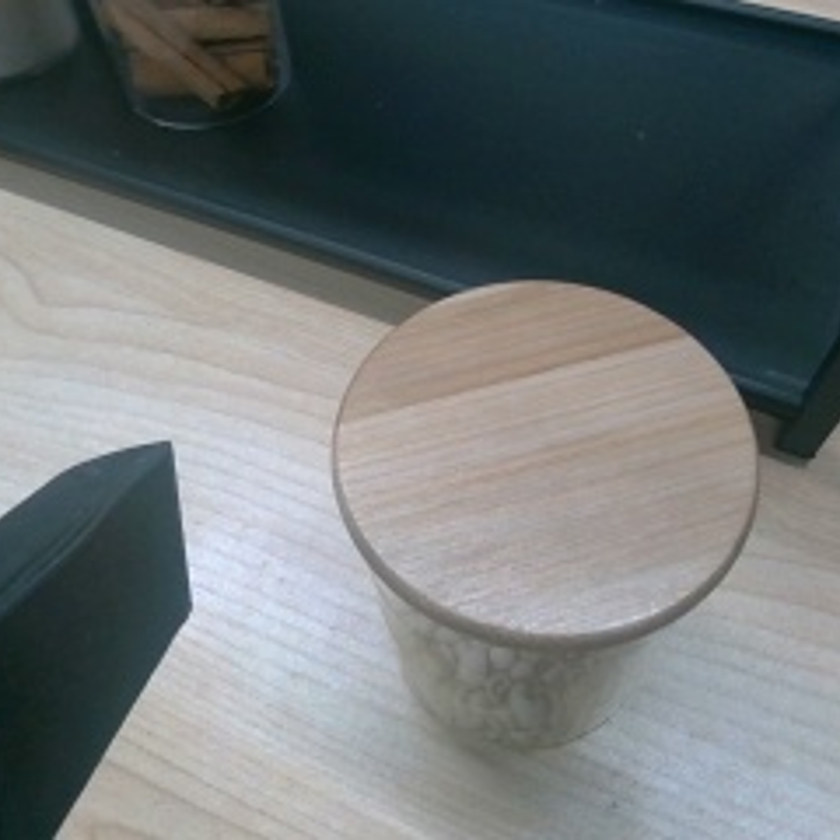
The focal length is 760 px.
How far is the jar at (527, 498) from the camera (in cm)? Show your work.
True span ≈ 6.1 cm
Edge pixels: (365, 363), (674, 621)
Span in the image = √((674 − 365)² + (621 − 363)²) = 403 px
Depth = focal length × true span ÷ span in the image = 760 × 6.1 ÷ 403 = 11.5 cm
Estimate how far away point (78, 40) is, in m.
0.307
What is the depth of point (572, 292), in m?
0.133
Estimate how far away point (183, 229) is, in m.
0.266
